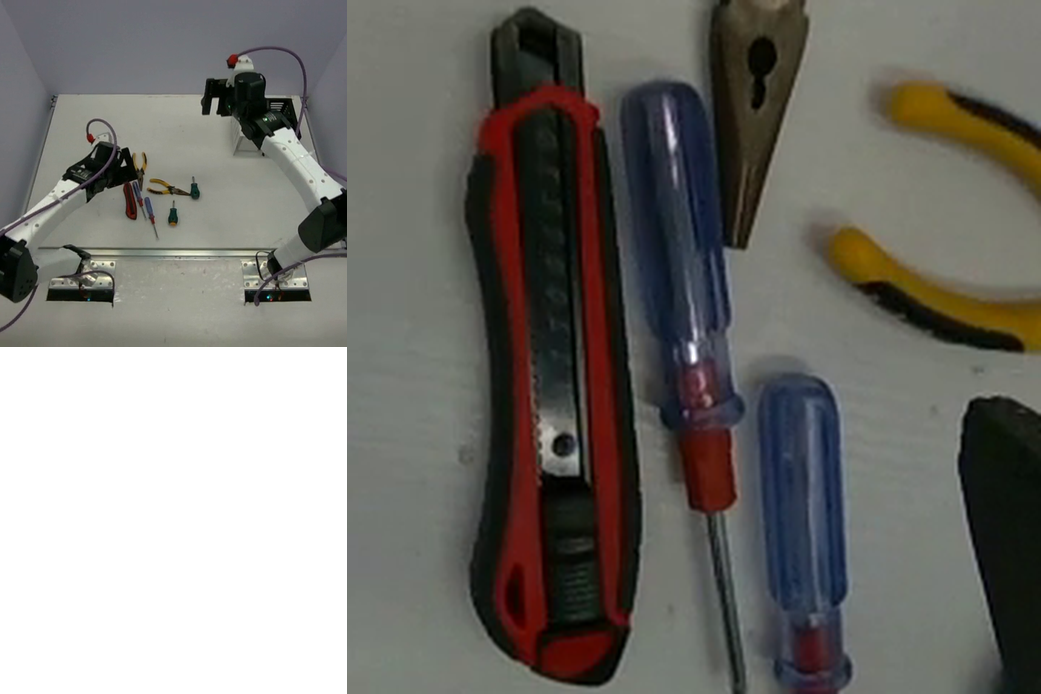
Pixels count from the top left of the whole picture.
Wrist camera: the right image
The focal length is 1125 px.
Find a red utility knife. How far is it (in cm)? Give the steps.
Location: (549, 370)
Edge pixels: (548, 18), (558, 680)
Apparent span = √((558 − 548)² + (680 − 18)²) = 662 px
Real span ≈ 15.3 cm
Distance = focal length × real span ÷ apparent span = 1125 × 15.3 ÷ 662 = 26.0 cm
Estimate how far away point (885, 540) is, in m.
0.30
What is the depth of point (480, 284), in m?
0.25
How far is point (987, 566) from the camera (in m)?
0.14
